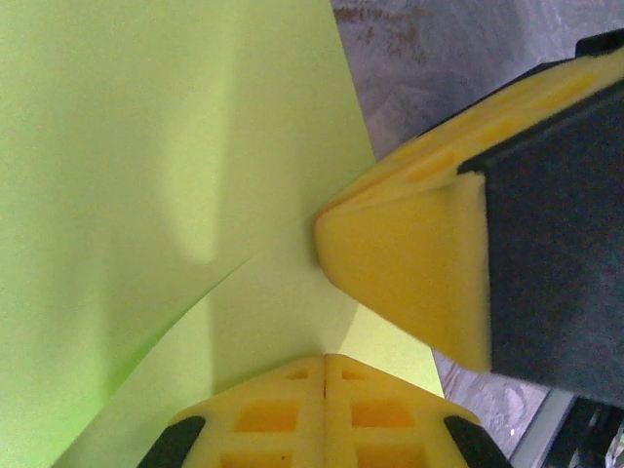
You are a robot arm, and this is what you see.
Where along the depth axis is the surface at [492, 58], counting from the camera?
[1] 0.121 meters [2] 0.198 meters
[1]

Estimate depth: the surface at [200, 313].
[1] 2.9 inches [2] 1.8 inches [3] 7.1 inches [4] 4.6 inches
[1]

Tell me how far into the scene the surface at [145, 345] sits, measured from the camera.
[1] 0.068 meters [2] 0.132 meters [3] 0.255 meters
[1]

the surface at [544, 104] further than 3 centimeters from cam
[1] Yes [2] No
[1]

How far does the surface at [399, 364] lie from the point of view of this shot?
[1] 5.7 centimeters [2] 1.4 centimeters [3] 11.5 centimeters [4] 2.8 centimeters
[3]

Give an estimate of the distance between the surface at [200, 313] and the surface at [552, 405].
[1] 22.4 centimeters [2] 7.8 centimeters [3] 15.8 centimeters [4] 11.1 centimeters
[1]

